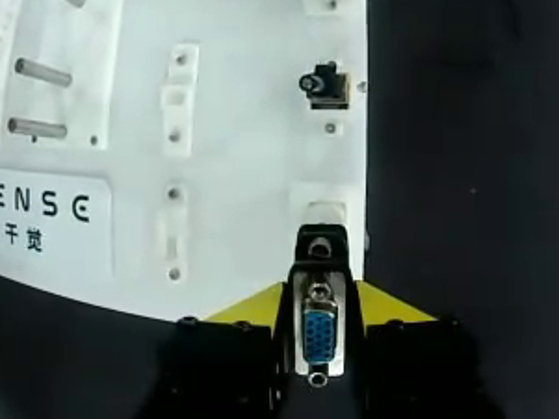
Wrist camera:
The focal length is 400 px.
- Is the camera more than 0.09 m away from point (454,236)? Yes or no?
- yes
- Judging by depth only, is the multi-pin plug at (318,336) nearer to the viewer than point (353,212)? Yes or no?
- yes
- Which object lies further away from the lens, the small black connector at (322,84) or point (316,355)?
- The small black connector at (322,84) lies farther out.
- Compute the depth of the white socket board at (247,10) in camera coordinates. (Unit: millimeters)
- It's 183 mm away.
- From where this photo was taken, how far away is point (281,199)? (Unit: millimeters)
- Roughly 190 mm.
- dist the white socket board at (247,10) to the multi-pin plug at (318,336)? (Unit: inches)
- They're about 6.3 in apart.
